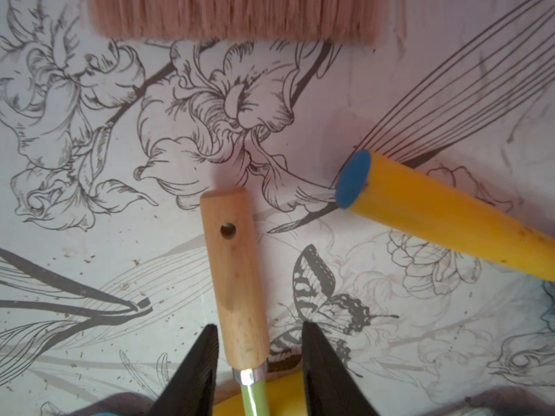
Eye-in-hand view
What width must the gripper clear to close on the wooden handle at column 225, row 204?
[1] 0.021 metres
[2] 0.043 metres
1
